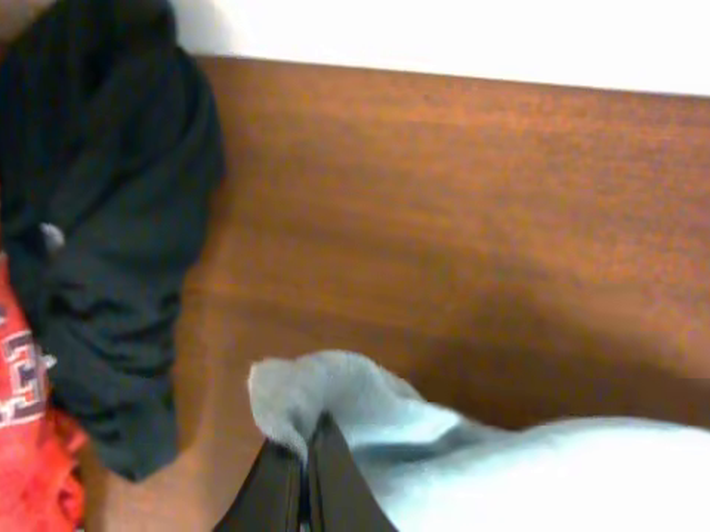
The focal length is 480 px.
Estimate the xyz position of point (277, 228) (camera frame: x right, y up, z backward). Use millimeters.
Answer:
(-46, 22, -279)

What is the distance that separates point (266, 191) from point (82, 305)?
4.76 inches

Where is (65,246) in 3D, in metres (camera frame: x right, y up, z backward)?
(-0.157, 0.011, -0.245)

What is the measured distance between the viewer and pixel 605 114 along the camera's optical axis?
0.277 meters

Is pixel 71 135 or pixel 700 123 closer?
pixel 71 135

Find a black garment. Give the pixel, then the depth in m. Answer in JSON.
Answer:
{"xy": [119, 222], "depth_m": 0.245}

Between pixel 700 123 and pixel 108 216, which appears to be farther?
pixel 700 123

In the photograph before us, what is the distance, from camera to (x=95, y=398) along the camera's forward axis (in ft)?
0.808

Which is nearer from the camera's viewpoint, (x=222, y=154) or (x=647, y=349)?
(x=647, y=349)

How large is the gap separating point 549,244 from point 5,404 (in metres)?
0.294

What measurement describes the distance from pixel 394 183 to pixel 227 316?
12.3 centimetres

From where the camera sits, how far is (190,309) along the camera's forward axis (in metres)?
0.275

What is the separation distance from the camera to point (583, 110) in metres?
0.278

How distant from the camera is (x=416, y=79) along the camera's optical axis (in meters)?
0.287

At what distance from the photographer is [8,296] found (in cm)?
23.2

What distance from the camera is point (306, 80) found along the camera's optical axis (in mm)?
291

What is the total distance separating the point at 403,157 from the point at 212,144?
0.111 meters

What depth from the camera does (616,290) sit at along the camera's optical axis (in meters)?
0.262
